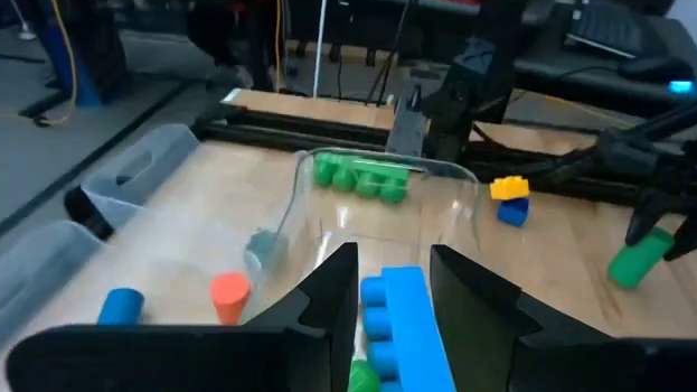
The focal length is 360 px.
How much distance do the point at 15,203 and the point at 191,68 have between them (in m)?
1.615

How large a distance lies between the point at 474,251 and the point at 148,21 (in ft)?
12.362

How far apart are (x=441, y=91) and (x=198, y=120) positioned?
1.193ft

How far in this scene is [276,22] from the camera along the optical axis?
216.2 cm

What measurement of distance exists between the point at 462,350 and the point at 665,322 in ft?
1.327

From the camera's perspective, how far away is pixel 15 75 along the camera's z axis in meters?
2.604

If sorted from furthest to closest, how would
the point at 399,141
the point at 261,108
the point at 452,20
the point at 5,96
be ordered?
the point at 5,96 > the point at 452,20 > the point at 261,108 > the point at 399,141

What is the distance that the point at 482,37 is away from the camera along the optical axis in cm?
40.9

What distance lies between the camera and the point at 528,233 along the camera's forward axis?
0.435 m

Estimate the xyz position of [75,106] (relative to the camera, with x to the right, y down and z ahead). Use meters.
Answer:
(-1.742, -0.568, 2.311)

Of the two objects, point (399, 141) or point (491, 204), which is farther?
point (399, 141)

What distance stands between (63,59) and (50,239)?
2.528 meters

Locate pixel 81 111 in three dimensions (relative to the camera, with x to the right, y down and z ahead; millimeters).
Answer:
(-1673, -529, 2266)

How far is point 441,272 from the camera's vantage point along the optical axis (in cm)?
9.0

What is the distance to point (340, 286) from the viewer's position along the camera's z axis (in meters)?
0.075

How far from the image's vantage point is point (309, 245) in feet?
1.332

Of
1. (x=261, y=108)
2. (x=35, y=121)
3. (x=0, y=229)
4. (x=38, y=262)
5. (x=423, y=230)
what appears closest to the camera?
(x=38, y=262)

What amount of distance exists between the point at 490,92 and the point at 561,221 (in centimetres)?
18.7

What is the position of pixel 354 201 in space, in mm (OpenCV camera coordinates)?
(7, 7, 467)

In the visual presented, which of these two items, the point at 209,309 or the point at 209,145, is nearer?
the point at 209,309

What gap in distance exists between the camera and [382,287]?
0.329 metres

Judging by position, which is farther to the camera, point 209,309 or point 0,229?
point 0,229

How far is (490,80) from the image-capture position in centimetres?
41.3
